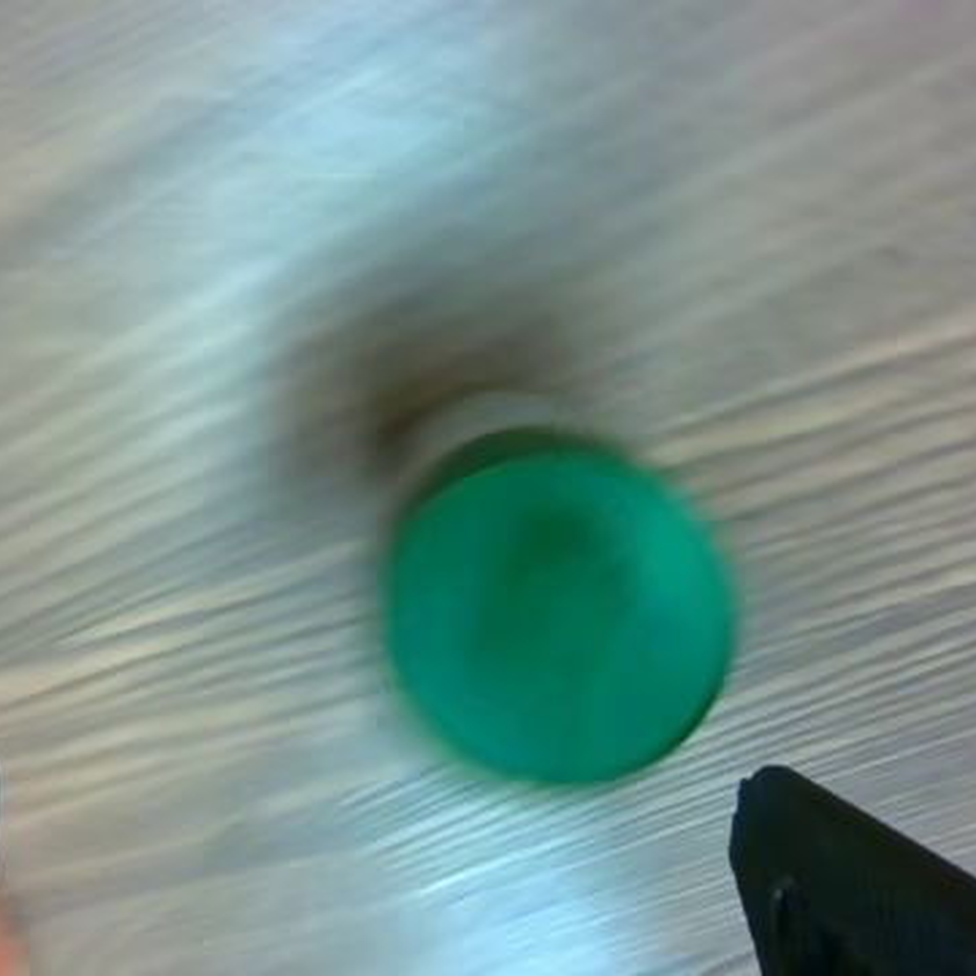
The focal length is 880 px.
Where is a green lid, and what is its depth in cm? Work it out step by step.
Location: (559, 592)
Edge pixels: (391, 605), (733, 605)
Span in the image = 733 - 391 = 342 px
True span ≈ 5.9 cm
Distance = focal length · true span / span in the image = 880 · 5.9 / 342 = 15.2 cm
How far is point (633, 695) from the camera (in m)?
0.153
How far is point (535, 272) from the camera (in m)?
0.224
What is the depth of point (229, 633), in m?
0.252
